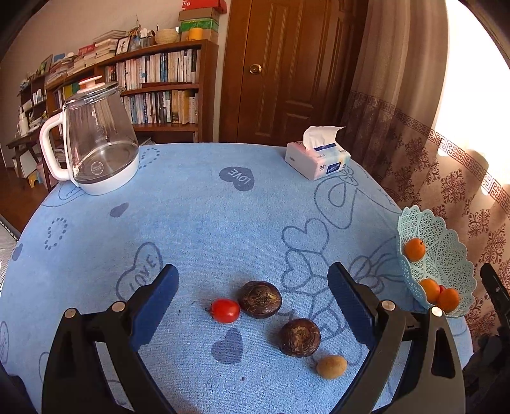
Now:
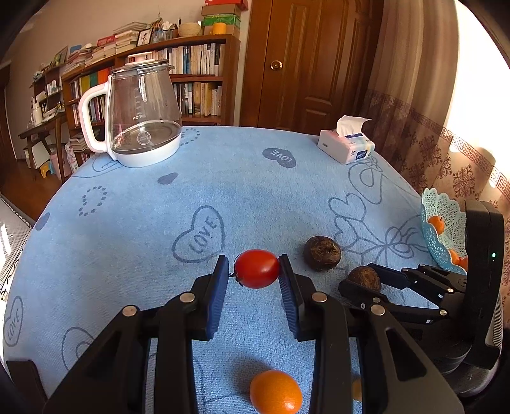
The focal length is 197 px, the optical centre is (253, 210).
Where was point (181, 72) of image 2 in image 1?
[158, 80]
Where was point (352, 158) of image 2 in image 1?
[321, 172]
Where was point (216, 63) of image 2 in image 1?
[193, 69]
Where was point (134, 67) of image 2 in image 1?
[84, 96]
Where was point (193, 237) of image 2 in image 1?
[134, 277]
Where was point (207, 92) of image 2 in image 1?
[185, 100]
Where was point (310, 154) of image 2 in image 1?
[274, 170]
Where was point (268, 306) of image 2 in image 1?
[198, 351]
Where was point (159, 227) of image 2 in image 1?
[106, 264]
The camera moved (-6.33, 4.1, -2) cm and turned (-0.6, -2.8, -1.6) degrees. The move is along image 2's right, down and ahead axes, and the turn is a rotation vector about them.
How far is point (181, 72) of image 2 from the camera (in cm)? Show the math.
Match in image 1: (158, 80)
Lens distortion: too large to triangulate
Estimated depth ≈ 93.0 cm
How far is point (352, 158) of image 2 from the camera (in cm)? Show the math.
Match in image 1: (321, 172)
Lens distortion: too large to triangulate
Estimated depth ≈ 38.9 cm
